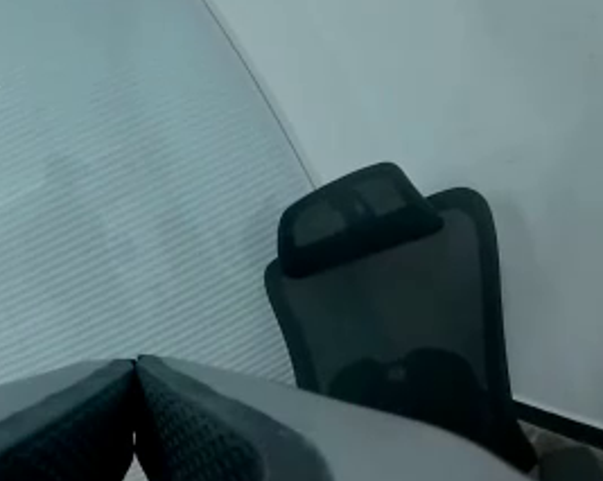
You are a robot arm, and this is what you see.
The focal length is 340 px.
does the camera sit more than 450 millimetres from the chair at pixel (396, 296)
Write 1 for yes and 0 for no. 1
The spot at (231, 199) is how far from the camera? 909 millimetres
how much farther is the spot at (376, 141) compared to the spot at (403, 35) 164 millimetres
